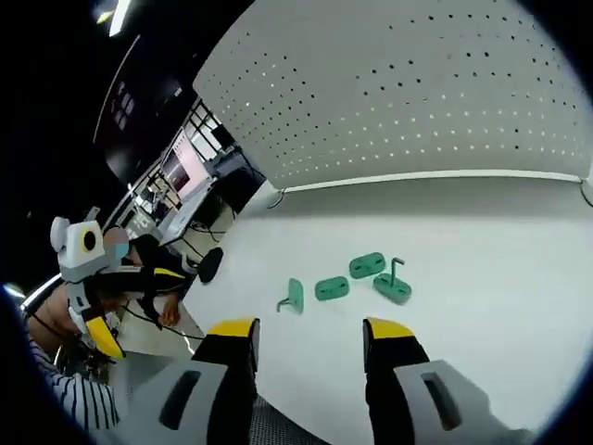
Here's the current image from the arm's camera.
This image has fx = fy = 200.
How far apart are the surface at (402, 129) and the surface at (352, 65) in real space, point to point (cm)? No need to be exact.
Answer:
About 11 cm, straight-line.
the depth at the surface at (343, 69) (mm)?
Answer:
About 191 mm.
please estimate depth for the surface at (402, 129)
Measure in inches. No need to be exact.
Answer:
About 9 in.
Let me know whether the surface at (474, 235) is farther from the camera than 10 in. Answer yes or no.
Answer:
no
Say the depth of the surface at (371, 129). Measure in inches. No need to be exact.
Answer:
It's roughly 10 in from the lens.
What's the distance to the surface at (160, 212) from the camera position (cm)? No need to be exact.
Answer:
I'd say 370 cm.
